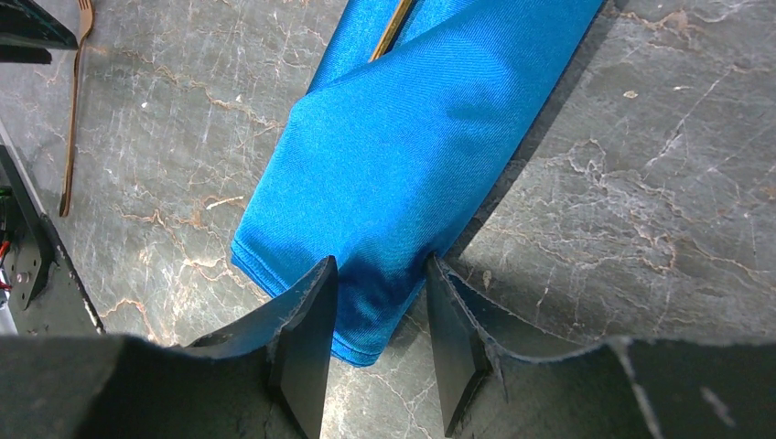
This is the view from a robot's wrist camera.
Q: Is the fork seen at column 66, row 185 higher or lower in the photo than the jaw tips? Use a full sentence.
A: The fork seen at column 66, row 185 is higher in the photo.
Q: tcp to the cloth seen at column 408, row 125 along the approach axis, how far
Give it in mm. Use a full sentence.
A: Along the gripper's pointing direction, the cloth seen at column 408, row 125 lies ahead of the fingertips by 29 millimetres.
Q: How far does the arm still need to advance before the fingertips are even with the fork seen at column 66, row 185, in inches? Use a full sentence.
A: Ignoring sideways offset, the fork seen at column 66, row 185 is ahead of the fingertips along the gripper's axis by 6.3 inches.
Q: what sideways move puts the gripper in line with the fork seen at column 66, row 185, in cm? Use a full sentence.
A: Centering the tool tip on the fork seen at column 66, row 185 calls for a sideways translation of 27.9 centimetres to the left.
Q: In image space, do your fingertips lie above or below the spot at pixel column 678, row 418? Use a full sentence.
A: The fingertips appear above the spot at pixel column 678, row 418 in the photo.
